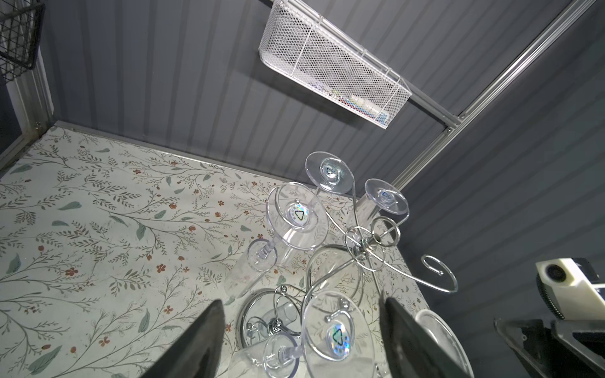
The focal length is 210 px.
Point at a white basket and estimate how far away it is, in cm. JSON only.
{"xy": [305, 48], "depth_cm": 43.4}
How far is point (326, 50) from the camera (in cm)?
45.5
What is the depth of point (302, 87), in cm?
62.0
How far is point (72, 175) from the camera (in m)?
0.457
